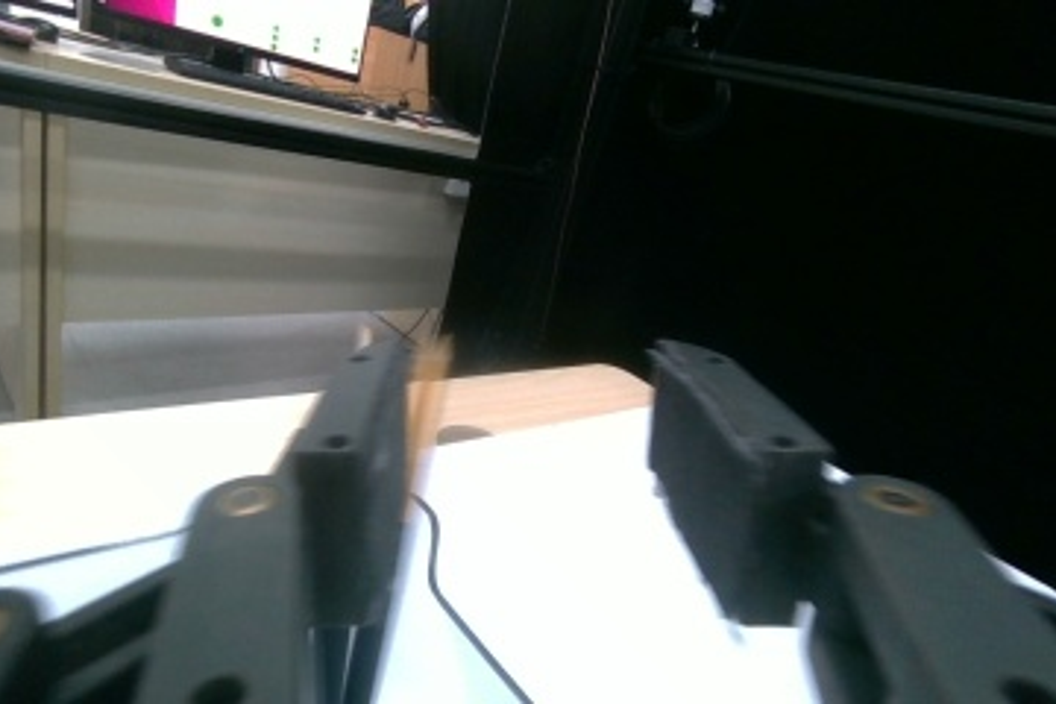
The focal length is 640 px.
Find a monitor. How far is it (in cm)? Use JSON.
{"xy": [297, 33], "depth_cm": 159.4}
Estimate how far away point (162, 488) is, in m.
0.27
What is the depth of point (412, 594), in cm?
25.4
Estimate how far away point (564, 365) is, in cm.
158.9
